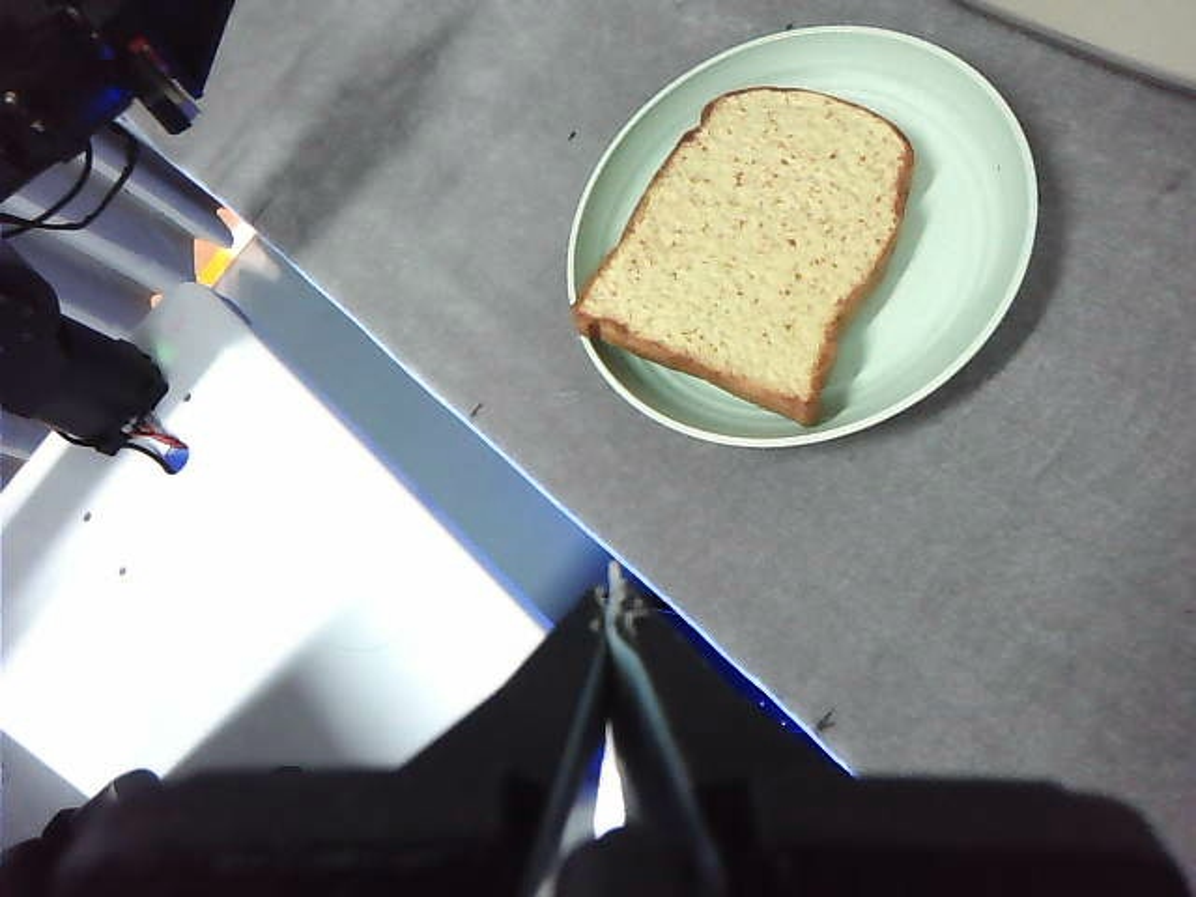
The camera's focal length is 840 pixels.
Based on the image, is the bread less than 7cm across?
No.
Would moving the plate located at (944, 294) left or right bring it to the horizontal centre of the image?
Left.
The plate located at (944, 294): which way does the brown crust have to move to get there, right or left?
Right.
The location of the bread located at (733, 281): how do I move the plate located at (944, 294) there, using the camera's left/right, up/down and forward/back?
Left: 8.5cm, up: 0.7cm, forward: 0.9cm.
